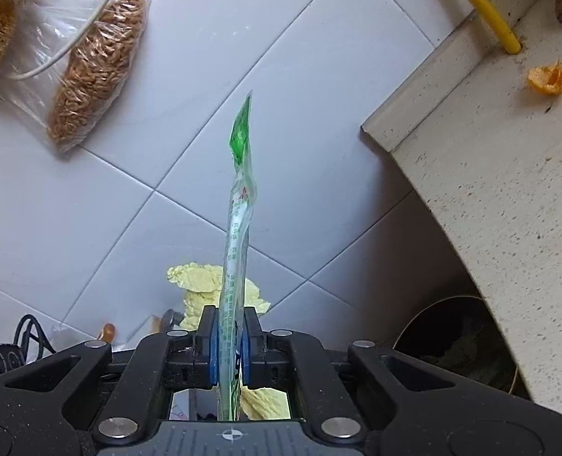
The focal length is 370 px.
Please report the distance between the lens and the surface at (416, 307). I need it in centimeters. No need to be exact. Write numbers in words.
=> Fifty-seven centimetres.
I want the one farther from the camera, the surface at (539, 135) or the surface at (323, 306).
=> The surface at (323, 306).
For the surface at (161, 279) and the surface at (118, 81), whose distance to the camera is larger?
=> The surface at (161, 279).
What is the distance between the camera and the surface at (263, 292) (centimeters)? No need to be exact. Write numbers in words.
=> Fifty-four centimetres.
